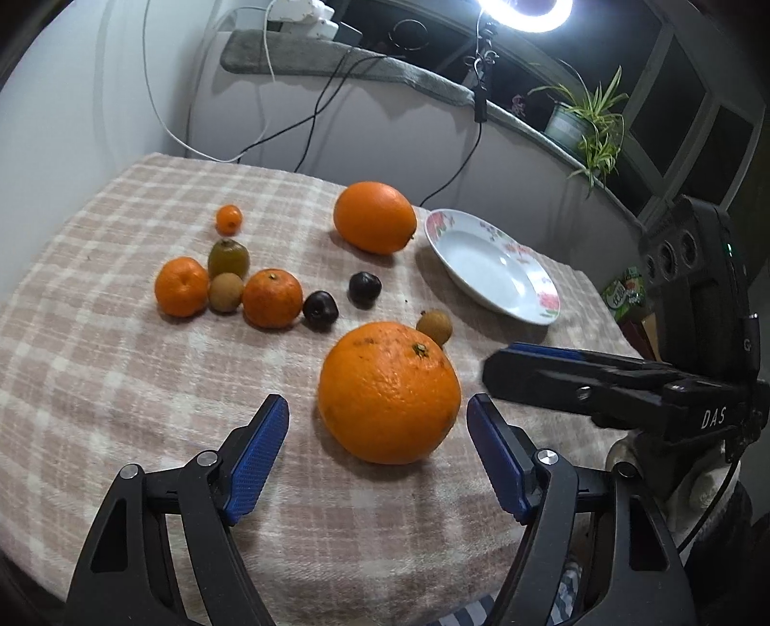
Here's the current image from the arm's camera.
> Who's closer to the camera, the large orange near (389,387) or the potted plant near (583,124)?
It looks like the large orange is nearer.
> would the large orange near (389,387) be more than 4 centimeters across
yes
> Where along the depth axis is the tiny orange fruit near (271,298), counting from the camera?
It's 16.6 centimeters away.
